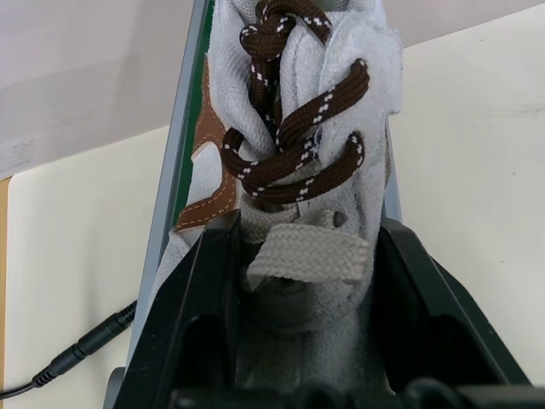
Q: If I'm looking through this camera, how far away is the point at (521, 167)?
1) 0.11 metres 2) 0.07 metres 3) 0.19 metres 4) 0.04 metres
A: 3
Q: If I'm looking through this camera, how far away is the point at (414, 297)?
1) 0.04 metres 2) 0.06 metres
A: 2
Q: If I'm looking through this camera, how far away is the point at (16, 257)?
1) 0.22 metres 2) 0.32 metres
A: 1
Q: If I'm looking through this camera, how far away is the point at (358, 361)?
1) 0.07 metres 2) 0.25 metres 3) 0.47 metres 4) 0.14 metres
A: 1
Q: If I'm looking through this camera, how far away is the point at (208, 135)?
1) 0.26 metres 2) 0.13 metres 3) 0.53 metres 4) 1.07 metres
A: 2
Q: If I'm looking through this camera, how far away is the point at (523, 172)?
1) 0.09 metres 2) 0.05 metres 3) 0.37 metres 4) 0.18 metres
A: 4
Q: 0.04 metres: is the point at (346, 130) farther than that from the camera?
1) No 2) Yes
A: 2
